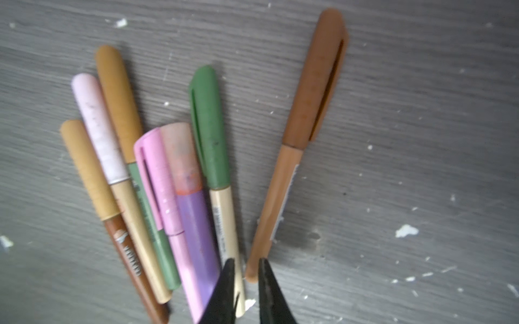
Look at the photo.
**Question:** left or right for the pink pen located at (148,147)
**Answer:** left

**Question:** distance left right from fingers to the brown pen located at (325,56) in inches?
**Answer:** right 1.3

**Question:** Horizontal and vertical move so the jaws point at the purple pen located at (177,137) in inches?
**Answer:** left 1.6 / up 2.2

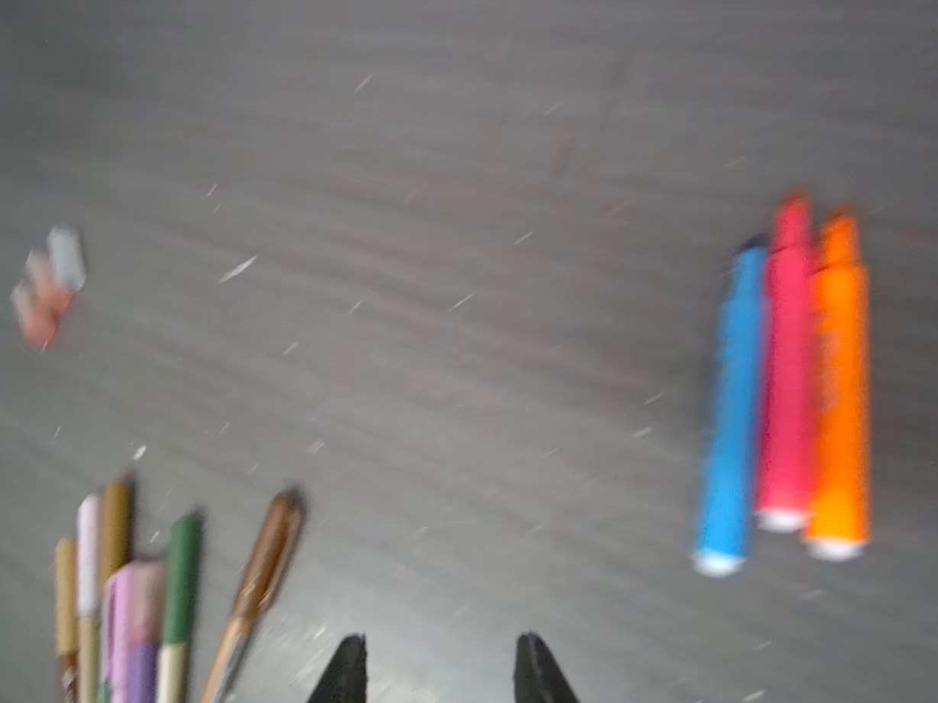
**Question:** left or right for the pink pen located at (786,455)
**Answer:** right

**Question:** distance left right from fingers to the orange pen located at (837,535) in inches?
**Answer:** right 5.2

